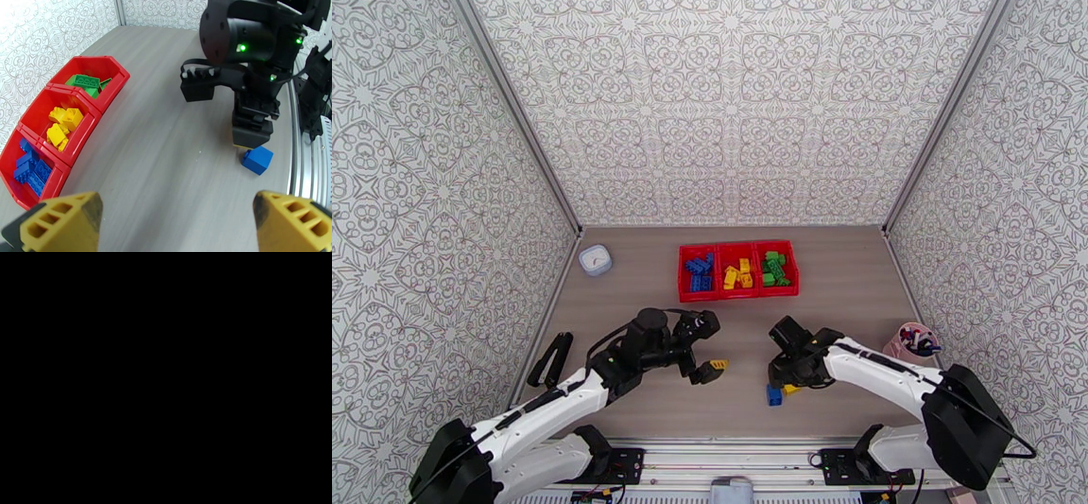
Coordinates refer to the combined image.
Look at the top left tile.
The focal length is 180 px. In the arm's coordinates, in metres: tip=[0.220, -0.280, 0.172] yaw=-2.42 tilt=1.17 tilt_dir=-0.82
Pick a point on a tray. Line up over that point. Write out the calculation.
Tray: pixel (94, 103)
Going straight down, the gripper lands at: (182, 226)
Gap right in the picture ≈ -0.160 m
Gap up in the picture ≈ 0.204 m
Picture right, in the arm's axes = (cos(yaw), sin(yaw)) = (cos(-2.42), sin(-2.42)) = (-0.751, -0.661)
Picture up, in the arm's axes = (-sin(yaw), cos(yaw)) = (0.661, -0.751)
Move = gap right × picture right + gap up × picture up = -0.160 × (-0.751, -0.661) + 0.204 × (0.661, -0.751) = (0.255, -0.047) m
New position = tip + move = (0.220, -0.280) + (0.255, -0.047) = (0.475, -0.327) m
Distance to move = √(0.255² + (-0.047)²) = 0.259 m
Lined up before the move (within 0.02 m)? 0.259 ≥ 0.02, so no
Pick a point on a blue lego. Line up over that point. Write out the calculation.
Blue lego: pixel (257, 160)
Going straight down, the gripper lands at: (182, 226)
Gap right in the picture ≈ 0.121 m
Gap up in the picture ≈ 0.087 m
Picture right, in the arm's axes = (cos(yaw), sin(yaw)) = (cos(-2.42), sin(-2.42)) = (-0.751, -0.661)
Picture up, in the arm's axes = (-sin(yaw), cos(yaw)) = (0.661, -0.751)
Move = gap right × picture right + gap up × picture up = 0.121 × (-0.751, -0.661) + 0.087 × (0.661, -0.751) = (-0.033, -0.145) m
New position = tip + move = (0.220, -0.280) + (-0.033, -0.145) = (0.187, -0.425) m
Distance to move = √((-0.033)² + (-0.145)²) = 0.149 m
Lined up before the move (within 0.02 m)? 0.149 ≥ 0.02, so no
